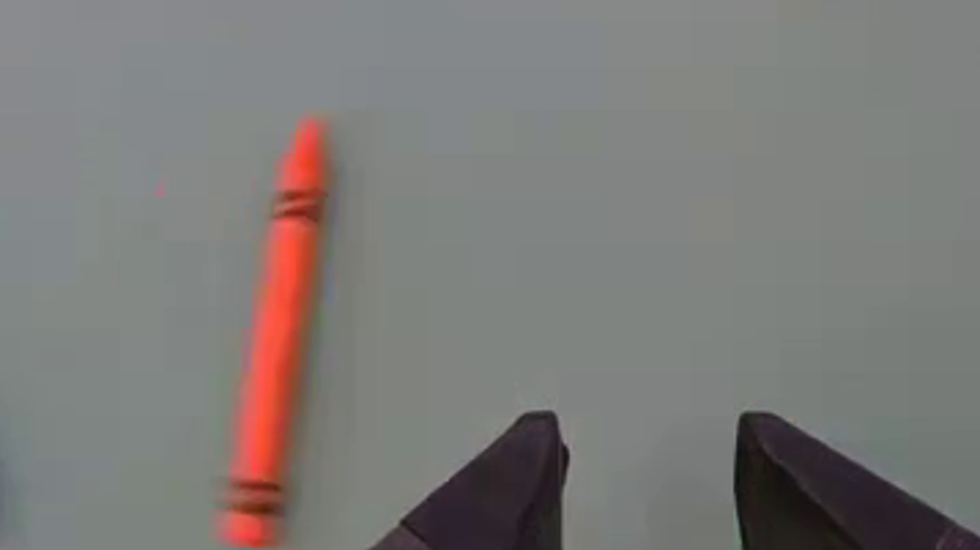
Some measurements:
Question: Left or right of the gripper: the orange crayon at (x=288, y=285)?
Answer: Left.

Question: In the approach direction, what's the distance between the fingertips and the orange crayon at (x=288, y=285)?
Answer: 79mm.

